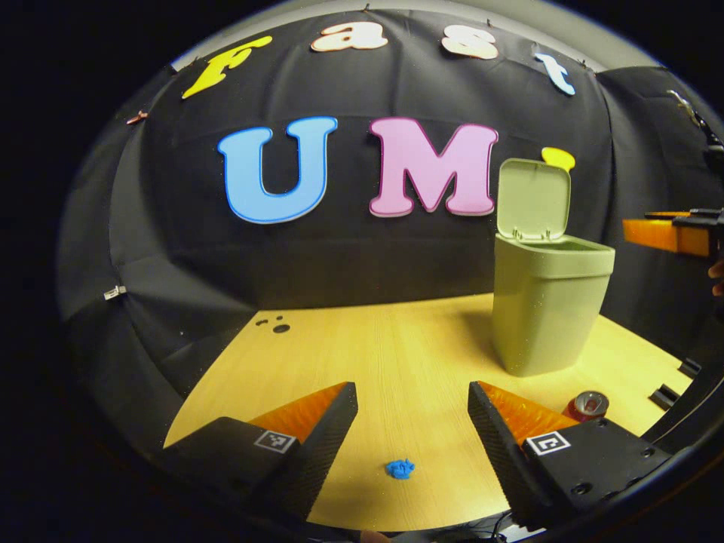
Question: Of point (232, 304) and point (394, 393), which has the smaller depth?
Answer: Point (394, 393).

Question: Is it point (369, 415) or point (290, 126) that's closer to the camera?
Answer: Point (369, 415).

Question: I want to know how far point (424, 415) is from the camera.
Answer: About 12.6 in.

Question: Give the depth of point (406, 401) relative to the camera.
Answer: About 14.1 in.

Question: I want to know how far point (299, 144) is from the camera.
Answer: About 20.6 in.

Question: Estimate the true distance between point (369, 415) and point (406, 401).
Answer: About 2.8 in.

